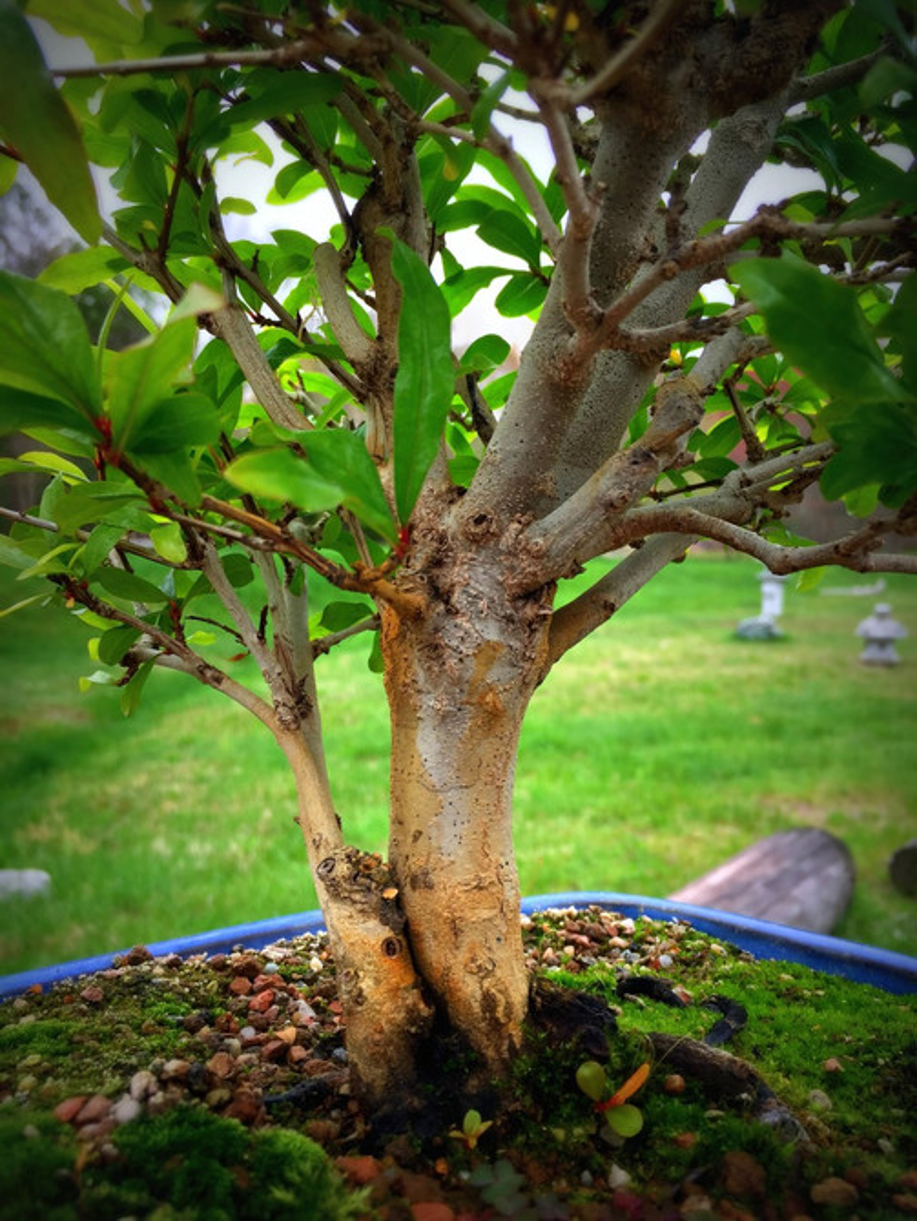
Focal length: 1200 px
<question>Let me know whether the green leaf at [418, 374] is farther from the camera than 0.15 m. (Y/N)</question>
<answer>Y</answer>
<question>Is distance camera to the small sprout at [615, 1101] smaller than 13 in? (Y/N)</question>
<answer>Y</answer>
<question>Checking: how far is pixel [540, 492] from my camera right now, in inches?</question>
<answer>The estimated depth of pixel [540, 492] from the camera is 10.5 in.</answer>
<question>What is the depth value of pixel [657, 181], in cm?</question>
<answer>In camera coordinates, pixel [657, 181] has a depth of 25.0 cm.</answer>
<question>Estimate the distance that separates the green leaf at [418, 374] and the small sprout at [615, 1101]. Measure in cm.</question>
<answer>Between the green leaf at [418, 374] and the small sprout at [615, 1101], the distance is 15.6 cm.</answer>
